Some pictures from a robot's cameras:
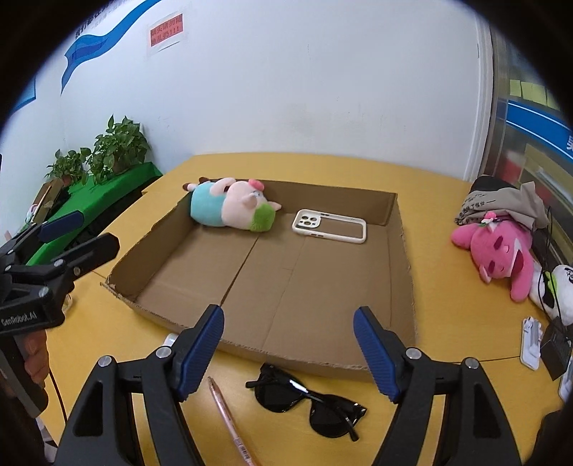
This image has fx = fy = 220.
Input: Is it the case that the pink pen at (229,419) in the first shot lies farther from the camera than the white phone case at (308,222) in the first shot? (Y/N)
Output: N
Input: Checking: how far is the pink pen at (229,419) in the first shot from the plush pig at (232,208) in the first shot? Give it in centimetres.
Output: 34.5
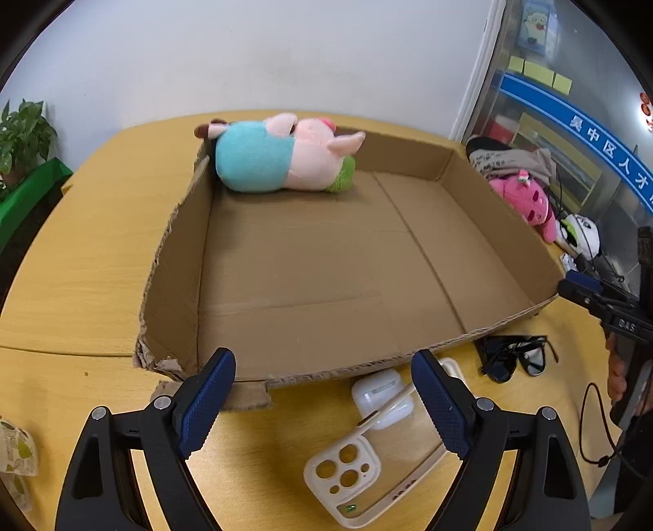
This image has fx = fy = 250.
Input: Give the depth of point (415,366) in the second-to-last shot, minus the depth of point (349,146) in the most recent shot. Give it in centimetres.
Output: -20.3
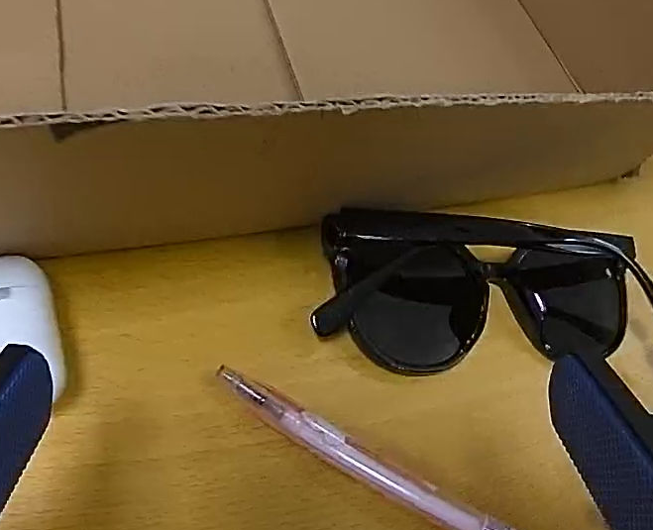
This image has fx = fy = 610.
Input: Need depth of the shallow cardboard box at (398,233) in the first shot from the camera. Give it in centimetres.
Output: 33.8
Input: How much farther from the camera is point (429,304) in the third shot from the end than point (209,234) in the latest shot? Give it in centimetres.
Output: 12.1
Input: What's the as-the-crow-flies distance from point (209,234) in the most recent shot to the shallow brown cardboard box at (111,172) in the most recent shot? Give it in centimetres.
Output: 5.9
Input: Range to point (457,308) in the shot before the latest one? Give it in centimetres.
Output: 25.0
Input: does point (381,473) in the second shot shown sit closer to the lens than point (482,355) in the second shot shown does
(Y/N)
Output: Y
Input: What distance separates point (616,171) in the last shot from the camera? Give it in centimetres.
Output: 26.0
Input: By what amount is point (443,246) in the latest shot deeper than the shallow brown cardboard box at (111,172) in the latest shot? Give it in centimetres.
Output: 8.1
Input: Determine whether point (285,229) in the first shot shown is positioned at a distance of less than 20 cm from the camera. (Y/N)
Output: N
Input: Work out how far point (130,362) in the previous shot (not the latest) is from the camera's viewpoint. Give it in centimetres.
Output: 16.2
